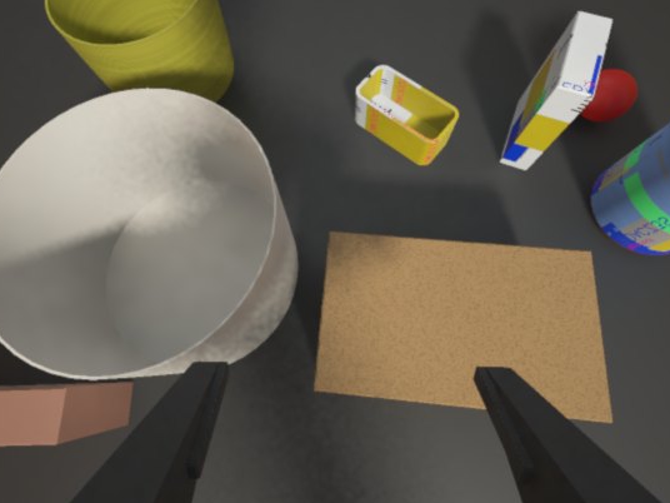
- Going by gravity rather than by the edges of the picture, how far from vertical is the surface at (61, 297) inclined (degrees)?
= 1
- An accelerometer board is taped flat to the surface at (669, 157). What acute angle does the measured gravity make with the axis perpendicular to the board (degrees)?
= 90
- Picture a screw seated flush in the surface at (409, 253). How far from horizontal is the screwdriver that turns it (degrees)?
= 90
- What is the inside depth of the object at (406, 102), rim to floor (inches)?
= 1.1
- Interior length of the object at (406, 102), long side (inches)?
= 2.5
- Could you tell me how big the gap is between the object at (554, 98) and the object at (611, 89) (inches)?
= 0.7
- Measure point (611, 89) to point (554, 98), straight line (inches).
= 3.3
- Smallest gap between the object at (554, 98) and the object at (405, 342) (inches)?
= 3.1
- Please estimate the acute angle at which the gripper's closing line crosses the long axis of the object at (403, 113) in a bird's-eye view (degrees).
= 39
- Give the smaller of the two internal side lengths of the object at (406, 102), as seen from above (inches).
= 1.1
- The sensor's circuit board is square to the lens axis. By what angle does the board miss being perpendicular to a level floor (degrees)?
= 73
